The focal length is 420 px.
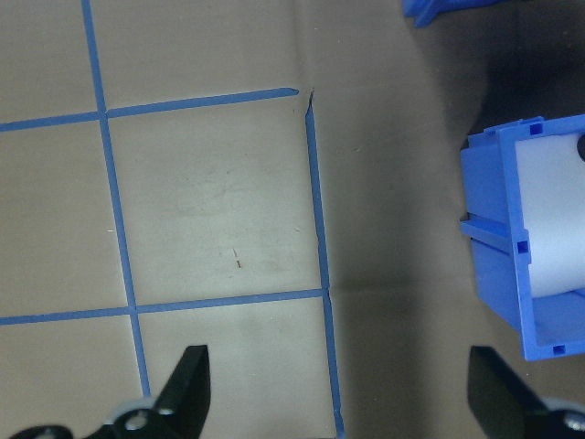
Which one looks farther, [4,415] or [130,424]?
[4,415]

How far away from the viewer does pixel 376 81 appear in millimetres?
476

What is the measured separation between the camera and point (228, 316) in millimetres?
519

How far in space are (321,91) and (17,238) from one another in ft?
1.345

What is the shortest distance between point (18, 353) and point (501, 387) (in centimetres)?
60.4

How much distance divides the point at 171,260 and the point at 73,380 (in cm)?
20.7

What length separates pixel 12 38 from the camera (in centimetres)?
49.0

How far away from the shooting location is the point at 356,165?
0.489 m

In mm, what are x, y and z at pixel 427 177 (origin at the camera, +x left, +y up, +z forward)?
(-151, 48, 486)

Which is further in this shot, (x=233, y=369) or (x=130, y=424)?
(x=233, y=369)

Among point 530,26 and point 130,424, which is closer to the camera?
point 130,424

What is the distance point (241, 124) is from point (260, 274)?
0.179 metres

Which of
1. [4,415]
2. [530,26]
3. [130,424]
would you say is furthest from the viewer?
[4,415]

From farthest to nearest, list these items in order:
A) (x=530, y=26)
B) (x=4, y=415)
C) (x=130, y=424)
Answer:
(x=4, y=415) → (x=530, y=26) → (x=130, y=424)

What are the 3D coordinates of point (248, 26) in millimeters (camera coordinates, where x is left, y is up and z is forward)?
(54, 218, 476)

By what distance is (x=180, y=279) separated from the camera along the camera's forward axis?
51.7 centimetres

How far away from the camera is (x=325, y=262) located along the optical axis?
504mm

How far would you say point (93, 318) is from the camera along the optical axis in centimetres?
52.8

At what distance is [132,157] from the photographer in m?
0.501

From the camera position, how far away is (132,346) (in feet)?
1.740

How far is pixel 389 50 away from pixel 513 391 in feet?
1.418

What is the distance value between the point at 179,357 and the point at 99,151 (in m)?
0.269

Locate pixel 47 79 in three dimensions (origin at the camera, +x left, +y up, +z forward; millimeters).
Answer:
(291, 165, 494)
